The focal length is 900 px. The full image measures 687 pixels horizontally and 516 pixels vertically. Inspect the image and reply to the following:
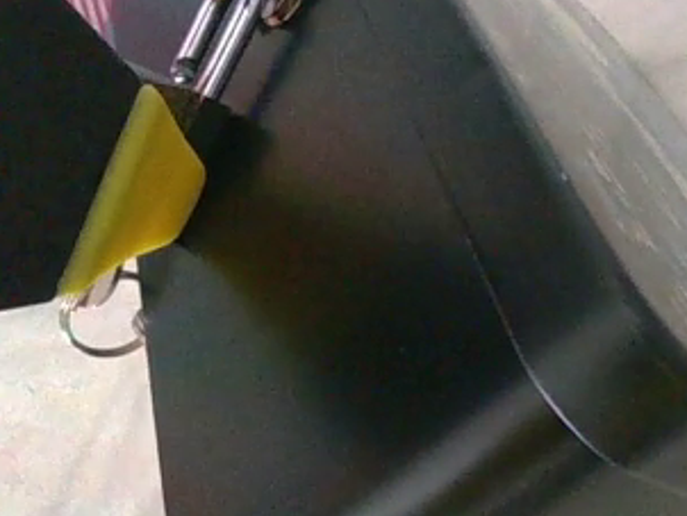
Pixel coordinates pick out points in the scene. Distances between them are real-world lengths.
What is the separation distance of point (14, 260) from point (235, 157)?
0.048 meters

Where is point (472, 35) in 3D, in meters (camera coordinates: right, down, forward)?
(0.019, -0.033, 0.132)

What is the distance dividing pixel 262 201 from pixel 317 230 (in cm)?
1.8

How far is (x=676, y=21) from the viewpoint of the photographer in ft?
1.152

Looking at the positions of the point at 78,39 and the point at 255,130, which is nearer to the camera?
the point at 78,39

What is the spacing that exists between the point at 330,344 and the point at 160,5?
12.4cm

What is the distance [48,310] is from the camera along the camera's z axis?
1.977 ft

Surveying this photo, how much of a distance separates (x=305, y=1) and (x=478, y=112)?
0.186 ft

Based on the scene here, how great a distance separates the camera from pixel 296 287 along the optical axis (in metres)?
0.138

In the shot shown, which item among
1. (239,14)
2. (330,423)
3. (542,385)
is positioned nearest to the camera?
(542,385)

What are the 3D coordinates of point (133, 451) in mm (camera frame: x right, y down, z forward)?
(-113, 105, 496)

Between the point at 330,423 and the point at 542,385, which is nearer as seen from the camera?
the point at 542,385

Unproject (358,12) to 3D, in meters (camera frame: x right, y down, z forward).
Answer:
(0.003, -0.041, 0.153)

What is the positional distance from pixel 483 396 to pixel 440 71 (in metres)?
0.053

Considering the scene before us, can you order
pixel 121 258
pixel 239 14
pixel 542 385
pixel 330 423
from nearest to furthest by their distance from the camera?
pixel 542 385 < pixel 330 423 < pixel 121 258 < pixel 239 14

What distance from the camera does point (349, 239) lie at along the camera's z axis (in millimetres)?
133

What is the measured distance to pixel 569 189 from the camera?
0.110m

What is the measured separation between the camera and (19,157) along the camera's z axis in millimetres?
125

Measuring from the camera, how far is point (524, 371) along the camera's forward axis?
0.101 metres

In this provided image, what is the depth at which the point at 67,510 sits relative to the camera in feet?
1.702

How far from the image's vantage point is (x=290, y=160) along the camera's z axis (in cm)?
15.2

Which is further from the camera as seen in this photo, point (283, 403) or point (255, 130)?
point (255, 130)

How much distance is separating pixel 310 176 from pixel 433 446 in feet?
0.181
